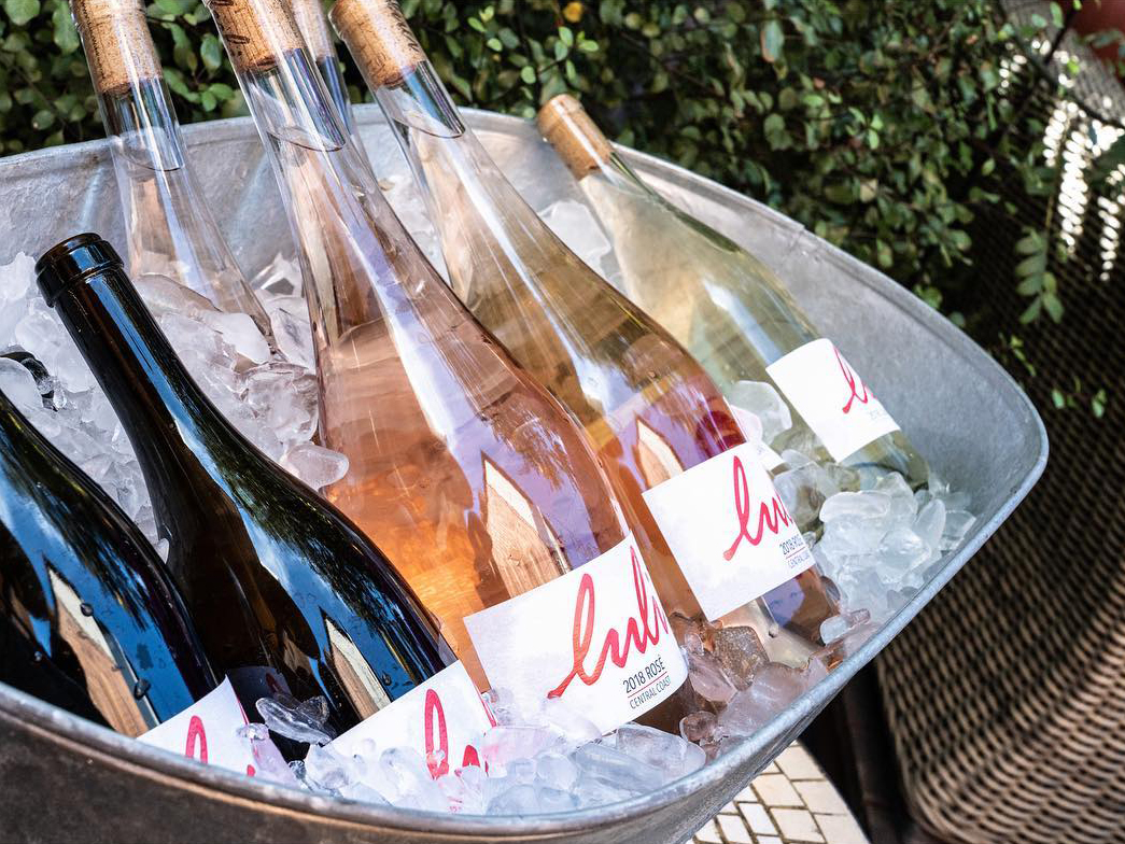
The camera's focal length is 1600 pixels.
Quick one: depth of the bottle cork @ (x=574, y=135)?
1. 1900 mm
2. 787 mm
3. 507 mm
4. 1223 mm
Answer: 2
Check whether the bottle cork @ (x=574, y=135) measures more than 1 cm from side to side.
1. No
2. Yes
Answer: 2
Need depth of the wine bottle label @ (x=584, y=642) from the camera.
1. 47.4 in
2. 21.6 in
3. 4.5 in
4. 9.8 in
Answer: 2
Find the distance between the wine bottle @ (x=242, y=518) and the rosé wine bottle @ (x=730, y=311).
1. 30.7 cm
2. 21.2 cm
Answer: 1
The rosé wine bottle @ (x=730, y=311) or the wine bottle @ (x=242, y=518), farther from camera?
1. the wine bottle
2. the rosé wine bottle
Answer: 2
